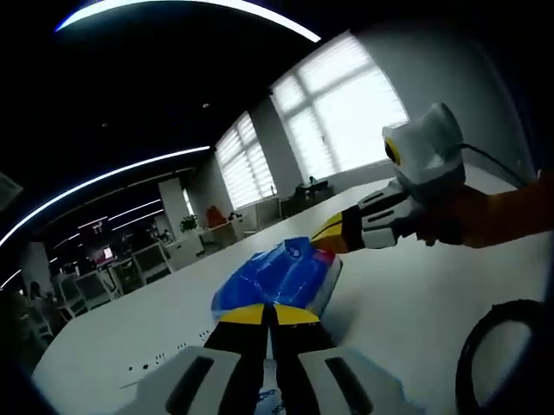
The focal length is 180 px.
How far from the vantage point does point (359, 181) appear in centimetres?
203.6

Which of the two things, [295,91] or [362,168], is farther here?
[295,91]

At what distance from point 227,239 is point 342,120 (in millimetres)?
2696

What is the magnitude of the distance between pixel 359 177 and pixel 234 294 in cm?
225.0

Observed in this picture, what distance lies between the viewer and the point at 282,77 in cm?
228.4

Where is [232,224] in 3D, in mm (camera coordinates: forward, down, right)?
(3178, 76, -716)

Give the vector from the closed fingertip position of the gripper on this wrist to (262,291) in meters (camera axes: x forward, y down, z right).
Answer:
(0.007, 0.004, -0.005)

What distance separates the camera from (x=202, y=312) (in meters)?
0.302

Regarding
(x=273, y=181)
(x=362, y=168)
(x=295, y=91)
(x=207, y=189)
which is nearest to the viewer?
(x=362, y=168)

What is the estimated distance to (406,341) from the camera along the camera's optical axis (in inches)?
4.20

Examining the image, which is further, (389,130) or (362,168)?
(362,168)

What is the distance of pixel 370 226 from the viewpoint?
14.5cm

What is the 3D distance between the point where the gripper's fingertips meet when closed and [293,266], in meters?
0.043

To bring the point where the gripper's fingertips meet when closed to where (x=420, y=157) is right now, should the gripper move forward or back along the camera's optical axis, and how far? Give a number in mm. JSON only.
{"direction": "back", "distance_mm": 27}

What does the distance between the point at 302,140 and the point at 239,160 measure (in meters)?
1.809

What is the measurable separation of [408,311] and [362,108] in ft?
7.397

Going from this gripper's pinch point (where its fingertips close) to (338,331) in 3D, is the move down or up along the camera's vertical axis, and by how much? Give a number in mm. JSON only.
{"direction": "down", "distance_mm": 72}

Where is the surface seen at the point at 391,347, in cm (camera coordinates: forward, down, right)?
(11.1, 11.7, 10.8)

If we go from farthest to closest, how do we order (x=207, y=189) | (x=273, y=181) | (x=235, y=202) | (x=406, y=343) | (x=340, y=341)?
(x=207, y=189), (x=235, y=202), (x=273, y=181), (x=340, y=341), (x=406, y=343)

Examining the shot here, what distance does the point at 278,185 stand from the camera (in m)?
3.207

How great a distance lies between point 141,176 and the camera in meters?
4.062

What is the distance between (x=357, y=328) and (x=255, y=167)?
362.2 centimetres

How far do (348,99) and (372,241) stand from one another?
232.6 centimetres

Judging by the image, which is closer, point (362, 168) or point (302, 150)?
point (362, 168)

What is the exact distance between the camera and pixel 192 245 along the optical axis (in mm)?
2957

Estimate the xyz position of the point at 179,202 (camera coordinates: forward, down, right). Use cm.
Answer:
(514.1, -53.3, -288.1)

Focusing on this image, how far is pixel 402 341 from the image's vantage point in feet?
0.359
